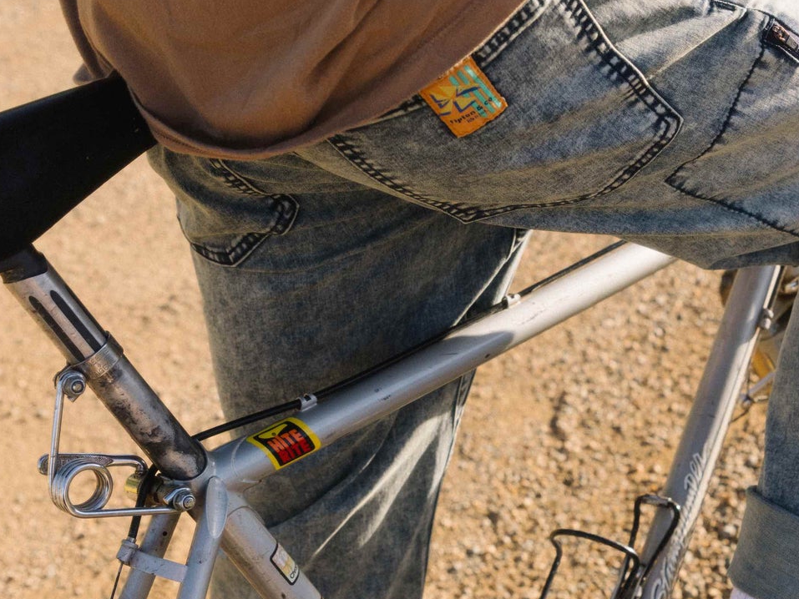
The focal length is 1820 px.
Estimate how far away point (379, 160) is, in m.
1.18
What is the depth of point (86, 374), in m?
1.20
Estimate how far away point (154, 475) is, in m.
1.25
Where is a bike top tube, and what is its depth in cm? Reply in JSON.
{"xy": [432, 364], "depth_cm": 135.2}
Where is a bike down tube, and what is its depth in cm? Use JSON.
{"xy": [669, 562], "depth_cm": 152.5}
